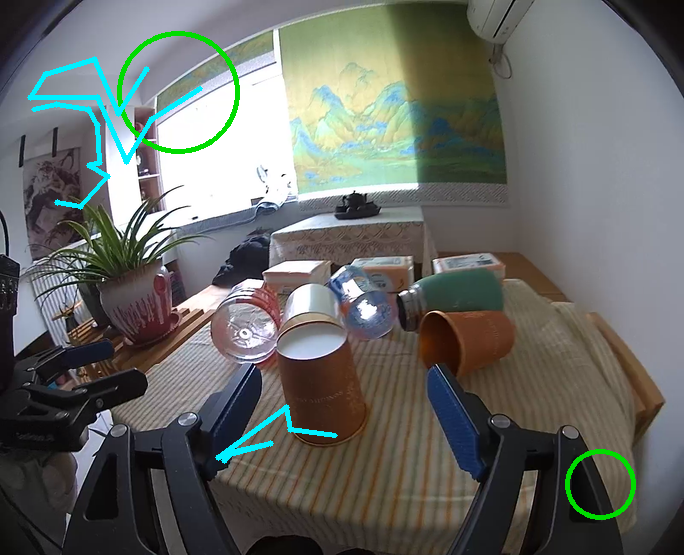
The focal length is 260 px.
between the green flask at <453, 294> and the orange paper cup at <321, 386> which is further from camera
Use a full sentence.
In this photo, of the green flask at <453, 294> and the orange paper cup at <321, 386>, the more distant one is the green flask.
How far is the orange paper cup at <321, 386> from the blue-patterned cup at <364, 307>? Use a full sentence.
distance from the orange paper cup at <321, 386> to the blue-patterned cup at <364, 307> is roughly 16.2 cm
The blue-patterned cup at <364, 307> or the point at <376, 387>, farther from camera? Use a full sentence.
Of the blue-patterned cup at <364, 307> and the point at <376, 387>, the one with the larger depth is the blue-patterned cup at <364, 307>.
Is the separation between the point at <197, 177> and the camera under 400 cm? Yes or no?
yes
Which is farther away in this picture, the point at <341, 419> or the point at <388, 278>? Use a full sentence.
For the point at <341, 419> versus the point at <388, 278>, the deeper object is the point at <388, 278>.
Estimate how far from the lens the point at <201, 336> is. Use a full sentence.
From the lens, the point at <201, 336> is about 37.9 cm away.
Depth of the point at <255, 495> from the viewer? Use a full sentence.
From the viewpoint of this photo, the point at <255, 495> is 14.6 cm away.
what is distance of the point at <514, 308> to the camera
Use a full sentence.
By my estimate, the point at <514, 308> is 32.7 cm from the camera.
